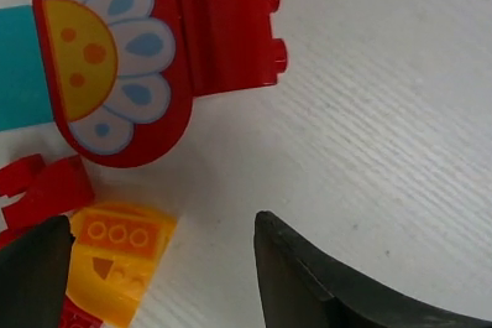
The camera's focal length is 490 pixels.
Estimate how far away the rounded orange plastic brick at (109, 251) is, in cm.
19.4
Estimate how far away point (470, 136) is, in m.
0.172
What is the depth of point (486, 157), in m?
0.172
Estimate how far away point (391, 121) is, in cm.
17.5
